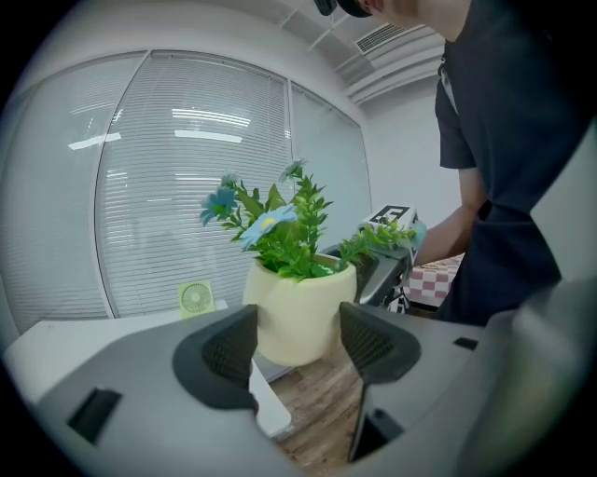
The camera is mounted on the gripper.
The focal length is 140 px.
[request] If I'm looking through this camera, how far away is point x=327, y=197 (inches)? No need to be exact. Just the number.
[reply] 34
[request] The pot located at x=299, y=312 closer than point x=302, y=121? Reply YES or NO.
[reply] YES
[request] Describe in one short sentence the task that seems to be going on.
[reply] A gripper is holding a potted plant with blue flowers.
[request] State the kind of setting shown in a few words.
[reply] An indoor office-like room
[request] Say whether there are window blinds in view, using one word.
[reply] Yes
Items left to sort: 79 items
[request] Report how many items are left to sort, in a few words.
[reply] 79 items
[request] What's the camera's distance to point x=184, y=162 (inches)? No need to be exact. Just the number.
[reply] 17
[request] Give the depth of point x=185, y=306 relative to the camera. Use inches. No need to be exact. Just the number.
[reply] 14
